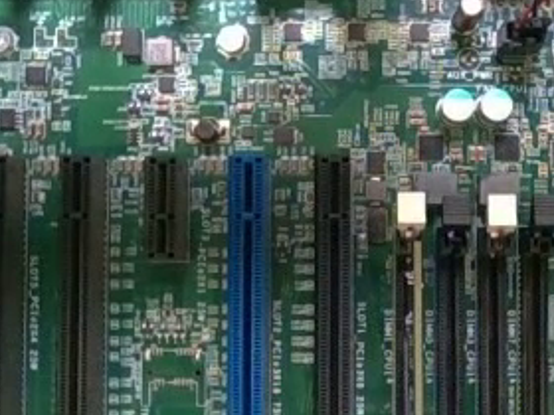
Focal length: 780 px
Question: Camera-to-point at (515, 344) range? Measure in inches.
Answer: 7.3

Question: Estimate how far the point at (515, 344) lies from the point at (264, 329) in the physical scene. Measure in inches.
Answer: 2.4

Question: I need to know if the point at (222, 224) is closer than 4 inches to the camera. Answer yes or no.
Answer: No

Question: Report the depth value at the point at (264, 329). Measure in inches.
Answer: 7.5

Question: What depth would a depth sensor at the camera report for the point at (52, 392)? Measure in inches.
Answer: 7.8

Question: distance from camera to the point at (420, 50)? Measure in inches.
Answer: 7.6

